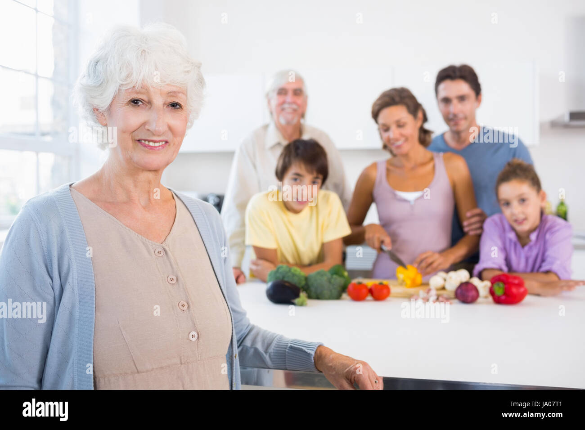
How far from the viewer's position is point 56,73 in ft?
8.82

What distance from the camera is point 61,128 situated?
2773mm

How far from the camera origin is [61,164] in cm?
280

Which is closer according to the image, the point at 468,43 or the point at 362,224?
the point at 362,224

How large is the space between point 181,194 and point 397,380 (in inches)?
21.4

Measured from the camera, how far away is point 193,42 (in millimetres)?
3596

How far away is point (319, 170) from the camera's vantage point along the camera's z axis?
5.79 feet

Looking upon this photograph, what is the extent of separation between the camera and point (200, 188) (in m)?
3.63

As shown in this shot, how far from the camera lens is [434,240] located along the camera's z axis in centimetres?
182

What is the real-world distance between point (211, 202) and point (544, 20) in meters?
2.48

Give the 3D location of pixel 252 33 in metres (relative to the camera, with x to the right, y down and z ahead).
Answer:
(-0.29, -1.28, 3.52)

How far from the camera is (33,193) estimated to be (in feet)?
8.14

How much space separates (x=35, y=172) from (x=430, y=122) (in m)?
2.22

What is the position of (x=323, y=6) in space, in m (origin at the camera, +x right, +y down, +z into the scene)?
(0.21, -1.45, 3.46)

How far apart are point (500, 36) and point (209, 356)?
3189 mm

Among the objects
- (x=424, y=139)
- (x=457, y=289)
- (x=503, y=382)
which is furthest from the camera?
(x=424, y=139)

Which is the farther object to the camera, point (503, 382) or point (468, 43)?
point (468, 43)

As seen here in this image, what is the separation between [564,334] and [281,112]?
4.42 ft

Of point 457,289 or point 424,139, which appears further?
point 424,139

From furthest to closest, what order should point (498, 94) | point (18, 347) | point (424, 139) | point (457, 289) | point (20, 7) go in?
point (498, 94), point (20, 7), point (424, 139), point (457, 289), point (18, 347)

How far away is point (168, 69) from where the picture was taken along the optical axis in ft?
2.69

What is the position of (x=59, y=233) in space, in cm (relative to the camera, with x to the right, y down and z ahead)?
(-36, 3, 76)

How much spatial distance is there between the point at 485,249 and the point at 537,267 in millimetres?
172
